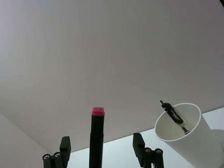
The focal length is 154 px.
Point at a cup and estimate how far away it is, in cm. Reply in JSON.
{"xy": [187, 136], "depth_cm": 23.9}
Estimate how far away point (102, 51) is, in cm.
37.9
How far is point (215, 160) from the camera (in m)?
0.268
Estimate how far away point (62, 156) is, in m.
0.146
